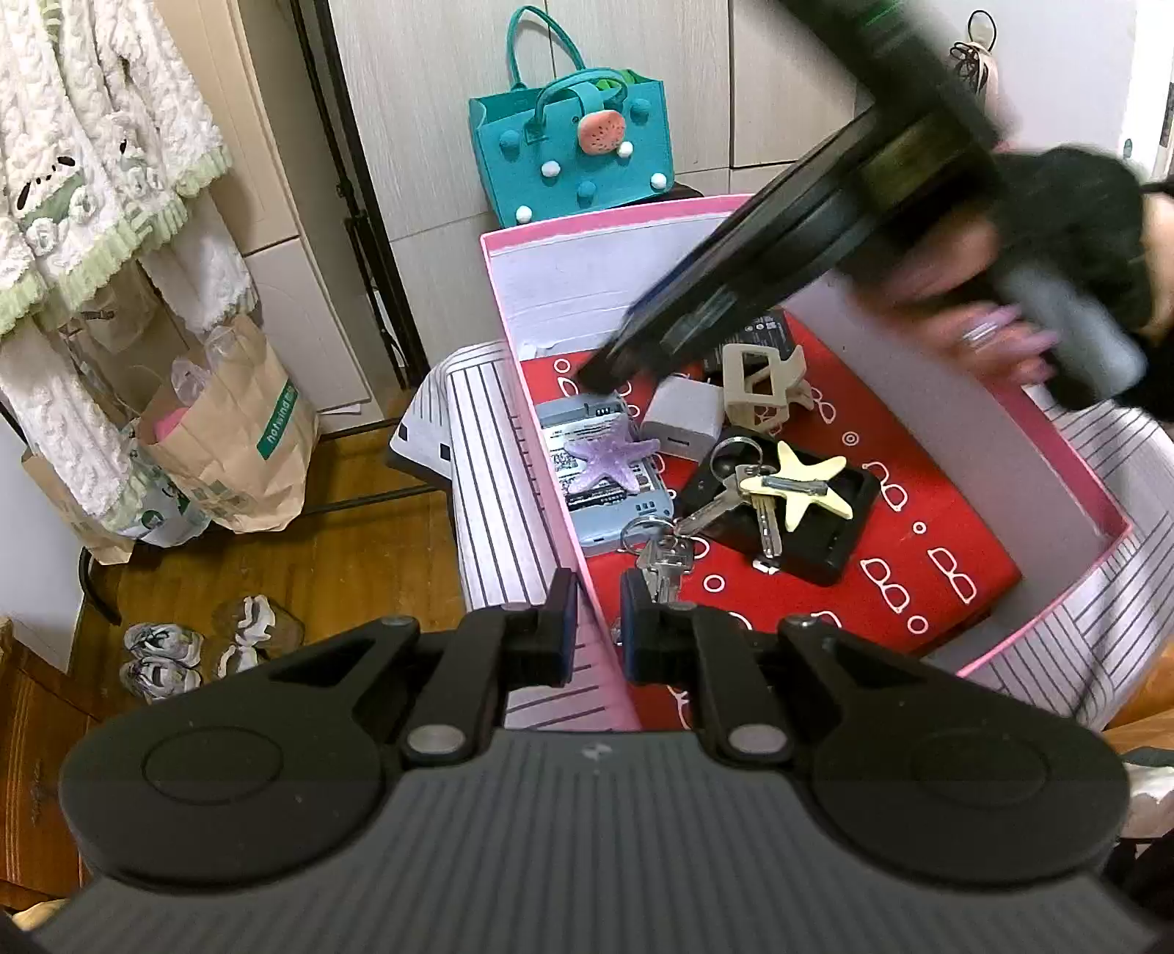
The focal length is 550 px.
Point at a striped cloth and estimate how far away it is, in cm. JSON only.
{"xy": [492, 500], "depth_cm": 31.0}
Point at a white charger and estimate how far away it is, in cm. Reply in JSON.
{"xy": [684, 426], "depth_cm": 29.4}
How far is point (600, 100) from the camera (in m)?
0.689
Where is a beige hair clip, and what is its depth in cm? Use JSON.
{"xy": [764, 386], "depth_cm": 31.1}
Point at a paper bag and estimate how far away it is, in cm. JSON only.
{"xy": [228, 441], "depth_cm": 79.4}
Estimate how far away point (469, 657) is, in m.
0.078
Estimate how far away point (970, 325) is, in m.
0.136
